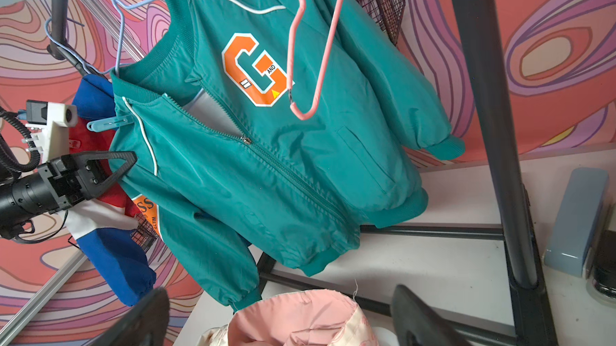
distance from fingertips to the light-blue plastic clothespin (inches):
15.8
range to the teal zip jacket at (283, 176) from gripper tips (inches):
11.7
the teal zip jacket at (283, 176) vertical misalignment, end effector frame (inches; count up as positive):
-3.9
